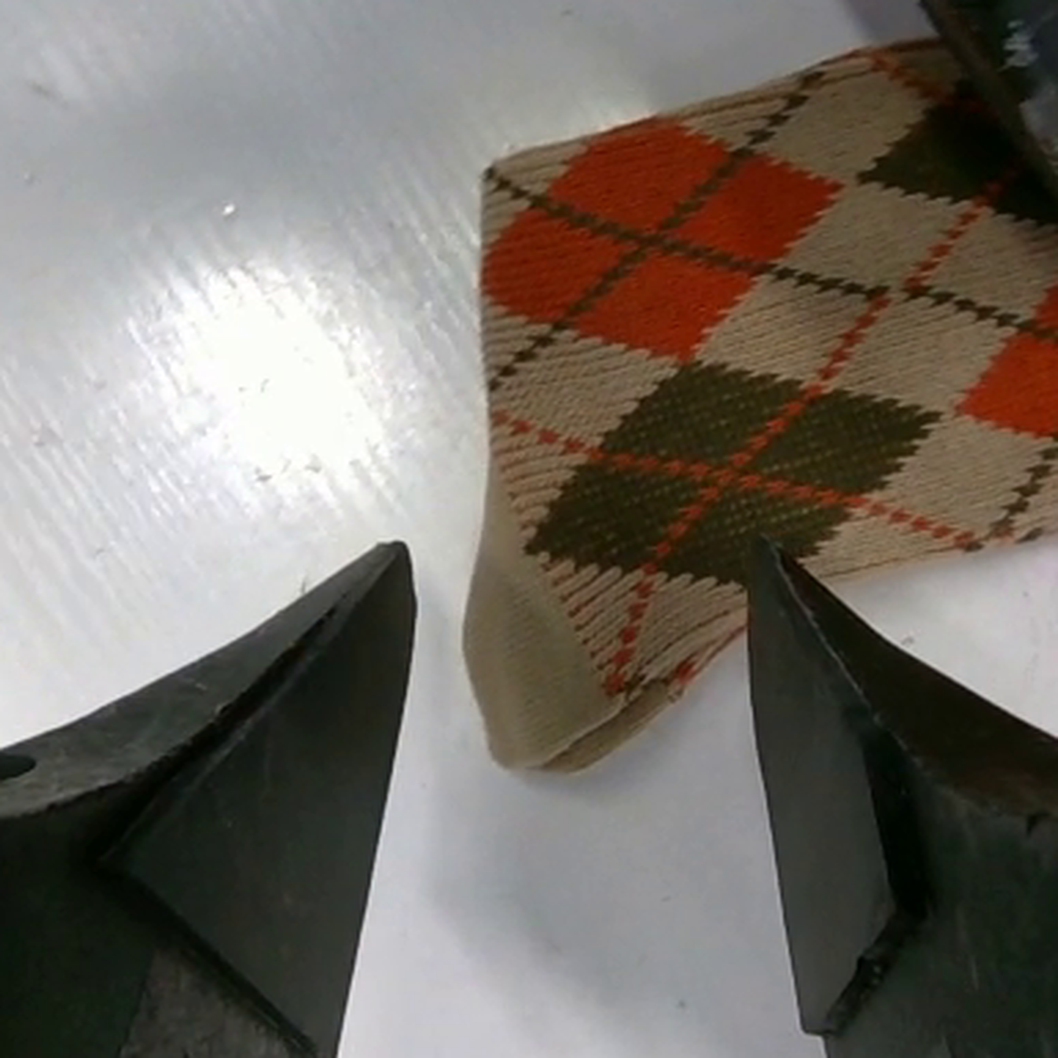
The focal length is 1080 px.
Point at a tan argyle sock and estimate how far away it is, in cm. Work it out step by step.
Location: (795, 311)
Edge pixels: (885, 50), (1031, 537)
Size in pixels = √((1031 - 885)² + (537 - 50)²) = 508 px
Physical size ≈ 7.8 cm
Distance = focal length × physical size / size in pixels = 1080 × 7.8 / 508 = 16.6 cm
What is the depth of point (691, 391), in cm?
16.6
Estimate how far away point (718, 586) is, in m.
0.168
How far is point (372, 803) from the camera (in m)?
0.124
